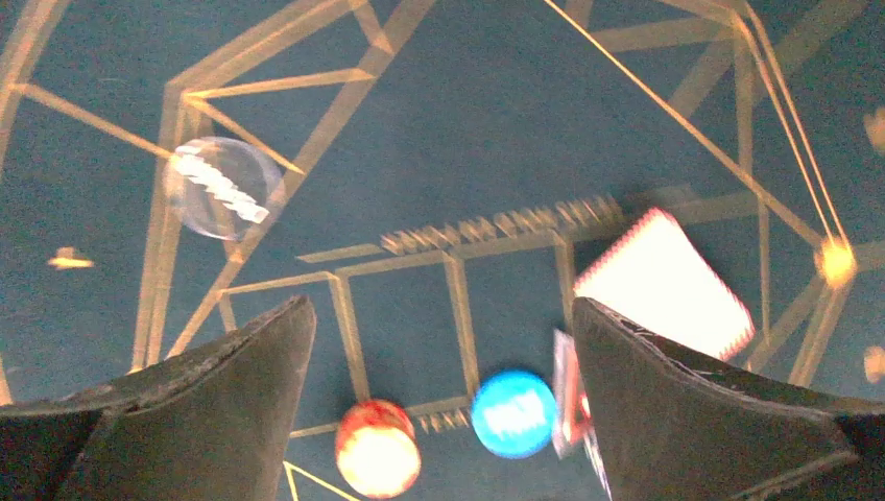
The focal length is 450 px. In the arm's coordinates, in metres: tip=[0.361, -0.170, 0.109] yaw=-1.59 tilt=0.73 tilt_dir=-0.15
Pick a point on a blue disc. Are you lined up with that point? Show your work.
Blue disc: at (515, 402)
Where the gripper would land if lowered straight down: (420, 256)
Offset right in the picture ≈ 0.054 m
Offset up in the picture ≈ -0.087 m
Picture right, in the arm's axes = (cos(yaw), sin(yaw)) = (cos(-1.59), sin(-1.59)) = (-0.019, -1.000)
Picture up, in the arm's axes = (-sin(yaw), cos(yaw)) = (1.000, -0.019)
Move = offset right * picture right + offset up * picture up = 0.054 * (-0.019, -1.000) + (-0.087) * (1.000, -0.019) = (-0.088, -0.052) m
Target = tip + move = (0.361, -0.170) + (-0.088, -0.052) = (0.273, -0.222) m
Length of the move = sqrt((-0.088)^2 + (-0.052)^2) = 0.102 m
Lined up (within 0.02 m)? 0.102 >= 0.02, so no
